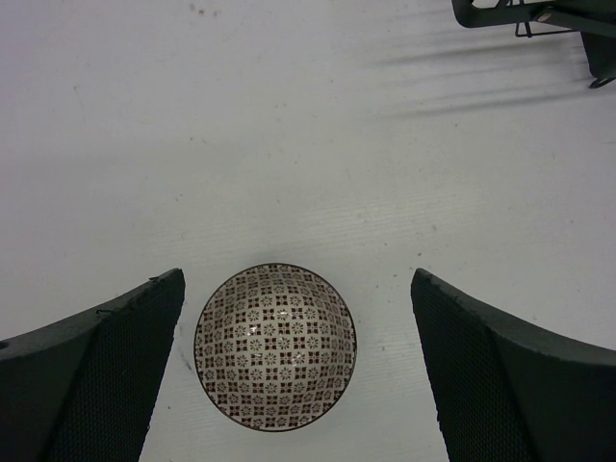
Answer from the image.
The brown patterned bowl has a width of 115 millimetres.
The camera sees the brown patterned bowl at a depth of 260 millimetres.
